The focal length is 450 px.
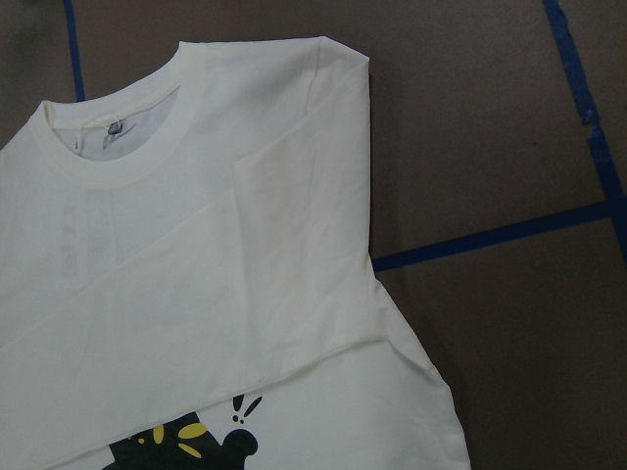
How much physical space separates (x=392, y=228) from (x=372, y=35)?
0.477 feet

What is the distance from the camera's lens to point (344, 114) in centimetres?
33.9

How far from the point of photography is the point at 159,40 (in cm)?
41.0

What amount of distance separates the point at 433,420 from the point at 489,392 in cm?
4.0

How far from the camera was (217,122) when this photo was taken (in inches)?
14.94

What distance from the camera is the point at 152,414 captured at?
1.230 feet

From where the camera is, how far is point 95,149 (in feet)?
1.40

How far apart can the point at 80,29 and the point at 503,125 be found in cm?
40.6

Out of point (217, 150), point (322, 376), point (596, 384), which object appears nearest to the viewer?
point (596, 384)

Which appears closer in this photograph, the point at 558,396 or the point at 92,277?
the point at 558,396

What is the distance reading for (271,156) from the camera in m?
0.35

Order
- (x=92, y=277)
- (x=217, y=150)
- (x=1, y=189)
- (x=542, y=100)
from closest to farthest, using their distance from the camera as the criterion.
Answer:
1. (x=542, y=100)
2. (x=217, y=150)
3. (x=92, y=277)
4. (x=1, y=189)

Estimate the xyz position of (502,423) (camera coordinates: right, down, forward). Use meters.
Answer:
(0.118, 0.120, 0.285)

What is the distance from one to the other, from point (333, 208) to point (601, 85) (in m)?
0.19

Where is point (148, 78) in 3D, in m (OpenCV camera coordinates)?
(-0.151, -0.140, 0.410)

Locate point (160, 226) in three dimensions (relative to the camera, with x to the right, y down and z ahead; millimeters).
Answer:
(-133, -6, 390)

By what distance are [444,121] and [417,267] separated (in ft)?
0.34

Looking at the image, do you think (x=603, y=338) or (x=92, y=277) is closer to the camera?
(x=603, y=338)

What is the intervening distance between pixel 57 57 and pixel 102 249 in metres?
0.21

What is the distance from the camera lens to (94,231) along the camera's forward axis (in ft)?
1.37

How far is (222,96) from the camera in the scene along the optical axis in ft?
1.25

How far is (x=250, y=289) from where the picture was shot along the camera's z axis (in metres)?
0.35

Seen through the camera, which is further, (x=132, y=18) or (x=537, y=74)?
(x=132, y=18)
